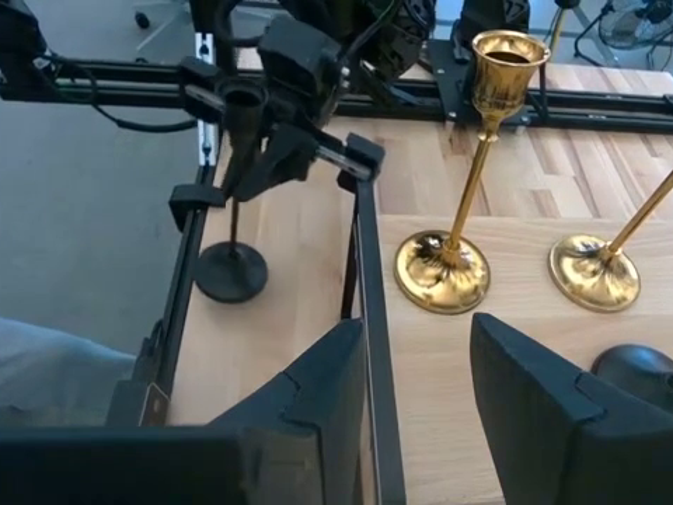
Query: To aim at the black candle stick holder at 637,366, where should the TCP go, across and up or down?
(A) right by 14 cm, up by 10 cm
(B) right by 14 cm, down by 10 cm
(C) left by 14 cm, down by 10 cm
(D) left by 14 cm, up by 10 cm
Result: (B)
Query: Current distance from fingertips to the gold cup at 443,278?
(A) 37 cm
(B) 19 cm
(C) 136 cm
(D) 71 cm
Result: (B)
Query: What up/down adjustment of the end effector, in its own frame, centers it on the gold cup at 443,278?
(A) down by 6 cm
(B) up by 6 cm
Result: (A)
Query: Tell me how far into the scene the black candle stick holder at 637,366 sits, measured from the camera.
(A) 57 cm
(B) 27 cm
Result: (B)
